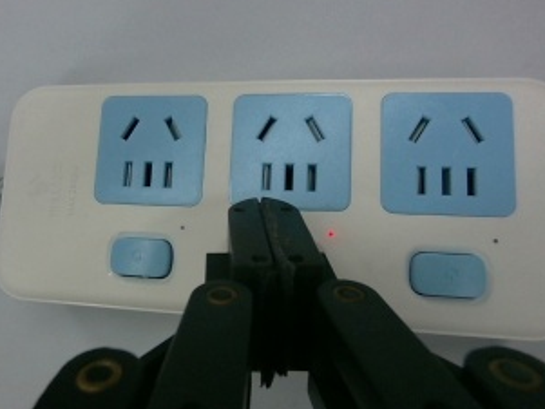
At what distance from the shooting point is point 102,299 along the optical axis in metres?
0.112

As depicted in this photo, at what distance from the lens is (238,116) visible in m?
0.117

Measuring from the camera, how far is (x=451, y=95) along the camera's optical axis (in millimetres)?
115

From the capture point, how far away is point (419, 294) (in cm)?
10.9

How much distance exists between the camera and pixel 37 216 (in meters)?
0.116

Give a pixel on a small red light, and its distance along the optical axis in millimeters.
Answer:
(332, 232), 111 millimeters

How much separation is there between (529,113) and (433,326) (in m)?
0.063

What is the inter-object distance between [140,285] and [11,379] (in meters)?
0.078

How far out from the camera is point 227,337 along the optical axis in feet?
0.196

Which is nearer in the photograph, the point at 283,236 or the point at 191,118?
the point at 283,236

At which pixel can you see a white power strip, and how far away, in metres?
(51,259), 0.114 metres

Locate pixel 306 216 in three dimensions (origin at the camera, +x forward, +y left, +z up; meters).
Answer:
(0.112, -0.009, -0.003)

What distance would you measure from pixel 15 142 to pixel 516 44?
0.584 ft

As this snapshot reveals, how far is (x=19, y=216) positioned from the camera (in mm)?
116

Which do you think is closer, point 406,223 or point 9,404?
point 406,223

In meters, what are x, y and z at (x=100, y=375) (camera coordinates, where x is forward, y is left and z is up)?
(0.054, 0.025, -0.025)

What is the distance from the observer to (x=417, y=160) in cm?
11.3

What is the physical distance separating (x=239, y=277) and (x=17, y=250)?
83 mm

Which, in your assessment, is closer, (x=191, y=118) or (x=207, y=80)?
(x=191, y=118)
